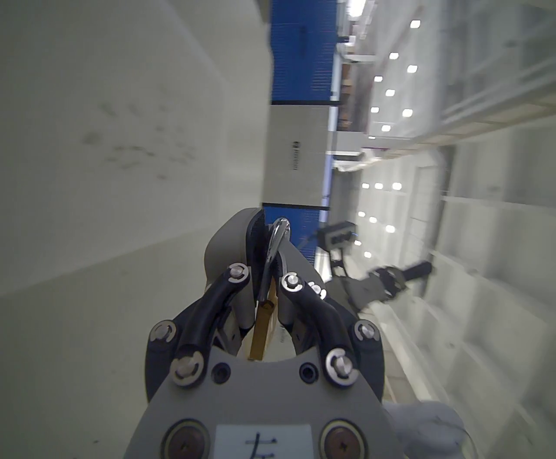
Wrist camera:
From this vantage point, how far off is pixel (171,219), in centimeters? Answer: 20.4
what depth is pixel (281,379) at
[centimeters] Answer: 6.1
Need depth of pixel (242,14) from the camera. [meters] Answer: 0.299
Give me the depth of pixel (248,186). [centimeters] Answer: 47.9
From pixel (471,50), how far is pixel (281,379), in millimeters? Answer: 6461
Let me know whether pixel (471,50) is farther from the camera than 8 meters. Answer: no
